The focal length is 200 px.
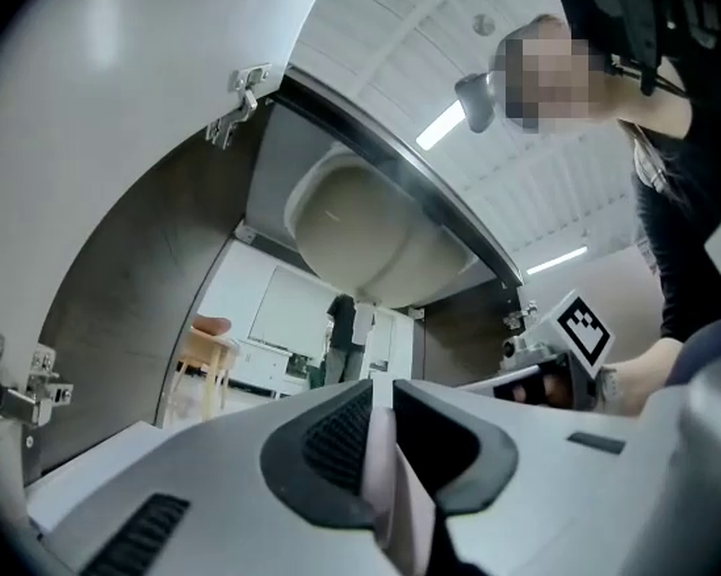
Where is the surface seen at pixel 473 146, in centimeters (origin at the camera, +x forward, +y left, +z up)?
(184.4, -132.5, 170.9)

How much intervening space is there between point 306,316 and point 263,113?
4250 mm

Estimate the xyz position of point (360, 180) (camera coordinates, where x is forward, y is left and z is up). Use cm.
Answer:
(34.7, 0.2, 20.4)

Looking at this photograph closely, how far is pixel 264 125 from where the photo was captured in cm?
28.7

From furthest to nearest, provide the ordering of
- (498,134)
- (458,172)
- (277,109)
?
(458,172), (498,134), (277,109)

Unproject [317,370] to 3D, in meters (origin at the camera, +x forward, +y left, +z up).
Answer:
(3.384, 0.785, -1.478)

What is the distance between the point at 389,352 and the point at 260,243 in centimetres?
496.4

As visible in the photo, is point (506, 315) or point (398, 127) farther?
point (398, 127)

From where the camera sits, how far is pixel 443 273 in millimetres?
487

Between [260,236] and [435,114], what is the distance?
2315 mm

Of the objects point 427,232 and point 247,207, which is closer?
point 427,232

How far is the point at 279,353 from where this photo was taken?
316.3cm

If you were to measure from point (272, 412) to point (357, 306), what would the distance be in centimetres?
40.0

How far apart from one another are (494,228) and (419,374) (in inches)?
124.43

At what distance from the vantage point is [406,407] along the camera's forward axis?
94 mm

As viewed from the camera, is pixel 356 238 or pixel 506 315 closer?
pixel 356 238

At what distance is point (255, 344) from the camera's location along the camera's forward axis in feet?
9.844

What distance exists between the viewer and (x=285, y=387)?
3.500 metres

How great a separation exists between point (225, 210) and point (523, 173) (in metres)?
3.120

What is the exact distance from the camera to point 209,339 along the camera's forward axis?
0.790m

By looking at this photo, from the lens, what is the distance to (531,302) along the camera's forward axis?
1.407 ft

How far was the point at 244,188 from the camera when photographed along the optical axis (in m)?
0.403

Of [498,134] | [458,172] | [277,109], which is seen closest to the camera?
[277,109]
